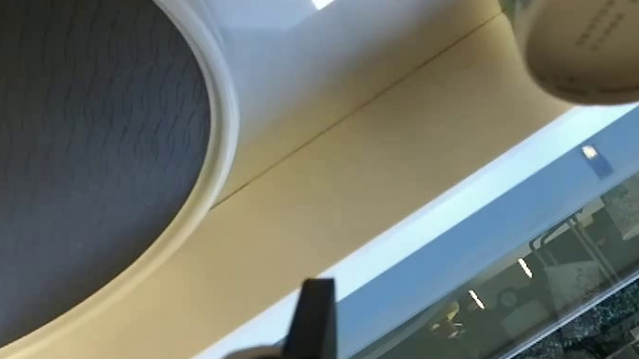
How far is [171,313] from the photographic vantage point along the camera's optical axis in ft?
1.98

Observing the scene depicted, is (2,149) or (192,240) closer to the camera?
(2,149)

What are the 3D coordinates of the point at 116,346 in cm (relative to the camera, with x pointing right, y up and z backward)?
(-17.5, -14.5, -61.0)

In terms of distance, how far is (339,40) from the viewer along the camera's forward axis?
497 mm

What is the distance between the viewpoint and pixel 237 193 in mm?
600

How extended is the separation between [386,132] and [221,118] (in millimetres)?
188

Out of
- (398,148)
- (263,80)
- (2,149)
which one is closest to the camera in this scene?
(2,149)

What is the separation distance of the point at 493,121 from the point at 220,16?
9.90 inches

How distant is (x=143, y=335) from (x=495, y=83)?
36.9 cm

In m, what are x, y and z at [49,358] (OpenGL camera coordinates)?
(-0.236, -0.159, -0.627)

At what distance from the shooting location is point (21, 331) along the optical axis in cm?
57.3

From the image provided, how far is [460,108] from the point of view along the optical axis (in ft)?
1.88

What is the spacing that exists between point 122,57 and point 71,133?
0.194 ft

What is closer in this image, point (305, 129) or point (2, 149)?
point (2, 149)

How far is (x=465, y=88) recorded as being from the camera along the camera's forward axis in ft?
1.89

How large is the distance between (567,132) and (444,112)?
12.2 centimetres

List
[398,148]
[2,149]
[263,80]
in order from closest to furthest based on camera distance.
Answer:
[2,149] < [263,80] < [398,148]

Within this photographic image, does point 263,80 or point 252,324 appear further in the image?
point 252,324

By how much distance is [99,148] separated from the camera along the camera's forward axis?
1.389 feet

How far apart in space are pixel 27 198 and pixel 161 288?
7.86 inches

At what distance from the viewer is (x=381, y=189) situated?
57.6 cm

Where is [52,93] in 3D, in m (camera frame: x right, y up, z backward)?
(-0.134, 0.043, -0.370)

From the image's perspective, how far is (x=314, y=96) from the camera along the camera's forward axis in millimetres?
541
